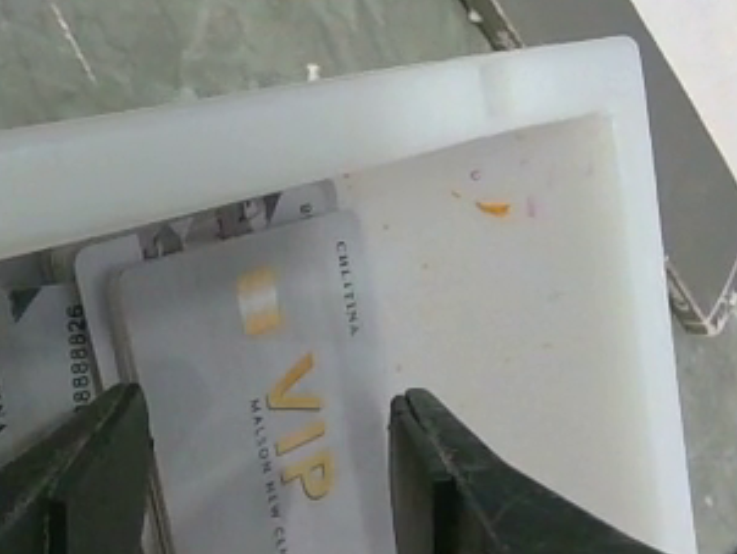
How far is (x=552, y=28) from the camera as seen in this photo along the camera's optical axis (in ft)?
0.818

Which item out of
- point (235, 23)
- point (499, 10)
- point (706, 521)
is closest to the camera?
point (235, 23)

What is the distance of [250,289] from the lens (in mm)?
158

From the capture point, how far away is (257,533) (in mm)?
166

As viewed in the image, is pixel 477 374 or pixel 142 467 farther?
pixel 477 374

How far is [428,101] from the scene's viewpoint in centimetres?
11.8

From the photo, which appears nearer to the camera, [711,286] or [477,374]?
[477,374]

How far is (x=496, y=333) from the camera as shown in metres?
0.164

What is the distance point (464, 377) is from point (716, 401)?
0.190m

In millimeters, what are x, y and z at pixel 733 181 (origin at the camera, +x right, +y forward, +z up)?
(115, 312, 30)

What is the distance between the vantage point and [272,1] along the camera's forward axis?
0.198m

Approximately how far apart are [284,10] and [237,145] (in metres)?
0.110

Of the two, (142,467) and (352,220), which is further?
(352,220)

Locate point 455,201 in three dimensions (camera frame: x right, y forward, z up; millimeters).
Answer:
(14, 161, 13)

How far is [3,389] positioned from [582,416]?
0.091m

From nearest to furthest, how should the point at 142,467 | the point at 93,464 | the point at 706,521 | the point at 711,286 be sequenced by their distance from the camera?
the point at 93,464 → the point at 142,467 → the point at 711,286 → the point at 706,521

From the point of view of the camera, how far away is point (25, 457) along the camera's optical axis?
110mm

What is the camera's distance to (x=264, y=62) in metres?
0.197

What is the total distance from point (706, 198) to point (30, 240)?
25.4 cm

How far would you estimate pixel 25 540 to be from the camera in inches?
3.54

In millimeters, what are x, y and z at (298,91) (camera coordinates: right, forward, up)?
(-8, 104, 20)

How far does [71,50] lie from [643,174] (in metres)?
0.099
